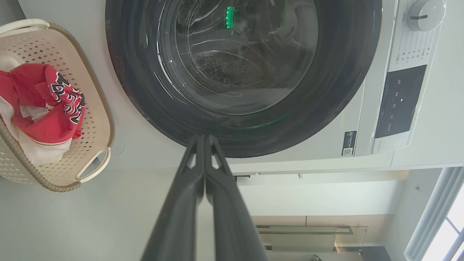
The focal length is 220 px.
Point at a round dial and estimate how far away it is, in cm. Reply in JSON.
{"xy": [426, 14], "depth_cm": 29.8}
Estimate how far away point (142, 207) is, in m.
0.86
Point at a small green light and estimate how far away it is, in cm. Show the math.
Position in the image: (230, 17)
Opposite edges: (229, 6), (229, 28)
Span in pixels = 28 - 6 = 22 px
Actual span ≈ 4.2 cm
Depth = focal length × actual span / span in pixels = 220 × 4.2 / 22 = 42.0 cm
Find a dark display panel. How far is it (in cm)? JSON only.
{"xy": [397, 103], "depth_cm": 37.3}
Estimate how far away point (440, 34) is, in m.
0.32
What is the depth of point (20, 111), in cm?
37.4
